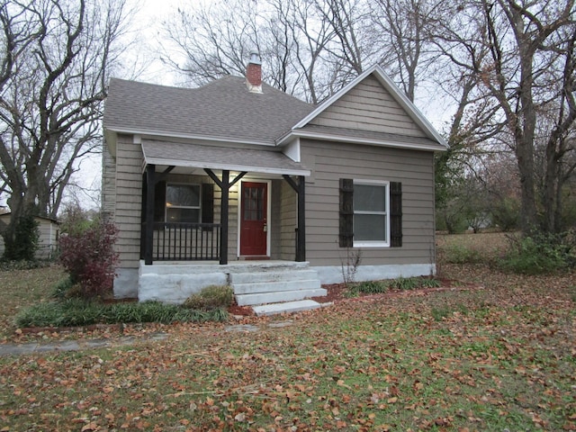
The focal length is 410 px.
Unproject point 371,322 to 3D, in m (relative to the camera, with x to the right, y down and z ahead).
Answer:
(1.30, 1.66, 6.41)

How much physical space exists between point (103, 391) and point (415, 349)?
342 centimetres

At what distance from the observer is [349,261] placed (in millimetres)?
10117

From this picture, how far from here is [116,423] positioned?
10.6 ft

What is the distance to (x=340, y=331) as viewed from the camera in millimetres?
5910

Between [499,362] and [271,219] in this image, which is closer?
[499,362]

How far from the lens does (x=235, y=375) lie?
4145mm

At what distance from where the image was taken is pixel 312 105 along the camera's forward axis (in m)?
14.1

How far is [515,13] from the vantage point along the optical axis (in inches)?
459

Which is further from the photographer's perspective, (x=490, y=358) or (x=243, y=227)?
(x=243, y=227)

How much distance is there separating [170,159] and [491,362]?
6.39m

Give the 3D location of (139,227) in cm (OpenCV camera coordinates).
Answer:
(-332, 25, 918)

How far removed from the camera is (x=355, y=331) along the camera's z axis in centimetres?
589

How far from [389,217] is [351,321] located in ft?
15.5

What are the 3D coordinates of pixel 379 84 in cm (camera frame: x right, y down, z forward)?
(237, -342, 1069)

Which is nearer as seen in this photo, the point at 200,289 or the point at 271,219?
the point at 200,289

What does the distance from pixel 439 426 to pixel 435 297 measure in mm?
5582

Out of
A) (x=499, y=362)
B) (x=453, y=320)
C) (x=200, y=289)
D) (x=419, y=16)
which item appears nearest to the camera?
(x=499, y=362)

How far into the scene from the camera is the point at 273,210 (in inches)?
430

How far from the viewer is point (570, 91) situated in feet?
35.4

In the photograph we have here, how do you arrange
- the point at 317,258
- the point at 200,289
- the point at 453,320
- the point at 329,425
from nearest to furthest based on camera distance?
the point at 329,425, the point at 453,320, the point at 200,289, the point at 317,258

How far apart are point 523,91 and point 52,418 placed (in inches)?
492

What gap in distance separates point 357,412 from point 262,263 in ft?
19.1
